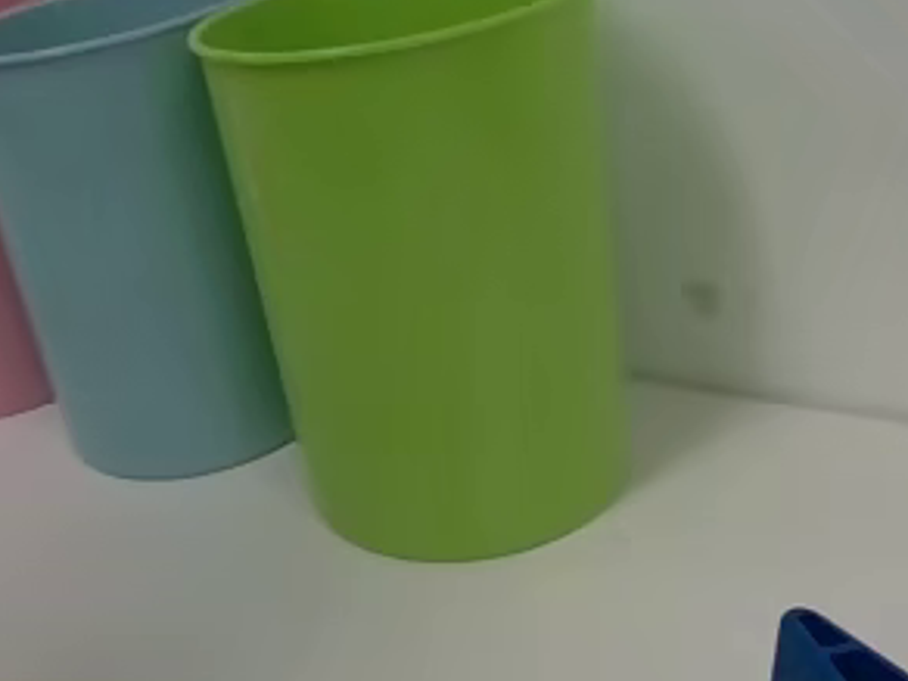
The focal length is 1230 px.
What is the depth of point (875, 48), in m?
0.484
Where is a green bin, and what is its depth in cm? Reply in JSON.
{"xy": [424, 203], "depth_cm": 44.4}
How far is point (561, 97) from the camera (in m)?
0.449
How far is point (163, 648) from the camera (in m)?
0.502
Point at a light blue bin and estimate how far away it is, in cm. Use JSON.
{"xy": [101, 163], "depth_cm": 54.0}
